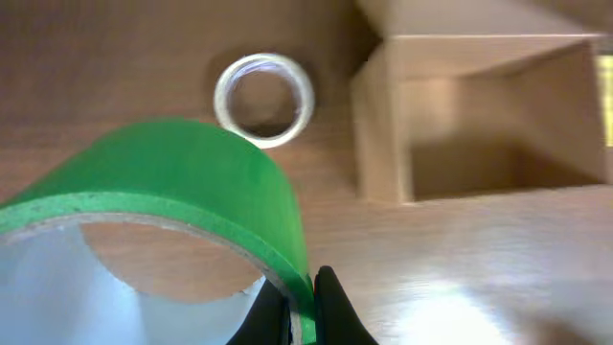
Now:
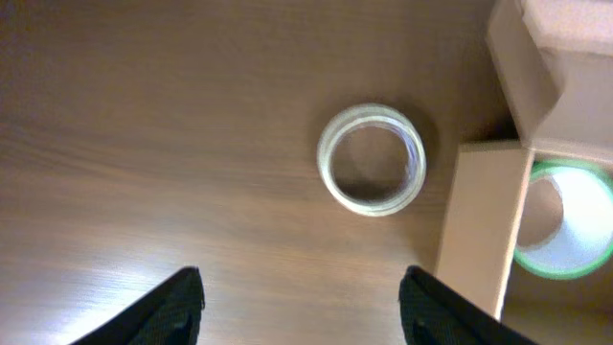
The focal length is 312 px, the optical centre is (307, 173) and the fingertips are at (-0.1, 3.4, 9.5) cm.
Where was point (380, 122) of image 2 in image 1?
[267, 66]
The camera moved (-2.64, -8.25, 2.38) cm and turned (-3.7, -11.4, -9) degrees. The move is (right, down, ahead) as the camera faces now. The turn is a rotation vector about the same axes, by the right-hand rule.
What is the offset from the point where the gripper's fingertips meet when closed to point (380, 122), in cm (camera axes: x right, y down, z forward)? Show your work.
Match in image 1: (267, 66)
Lens distortion: small
Corrected for the turn = (267, 66) rotated by (3.7, 11.4, 9) degrees = (348, 43)
Shift in y = 43 − 122 = -79 px
Pixels from centre = 43 − 173 = -130 px
Depth = (focal length × move down − pixels from centre × move ahead) / shift = (312 × (-8.25) − (-130) × 2.38) / (-79) = (-2574 − (-309.4)) / (-79) = -2264.6 / (-79) = 28.7 cm
Right of the camera = (x − centre x) × depth / focal length = (380 − 307) × 28.7 / 312 = 6.7 cm
Down from the camera = (y − centre y) × depth / focal length = (122 − 173) × 28.7 / 312 = -4.7 cm
Offset = (right, down, depth) − fingertips = (6.7, -4.7, 28.7) − (-0.1, 3.4, 9.5) = (6.8, -8.1, 19.2) cm
Between the fingers? no
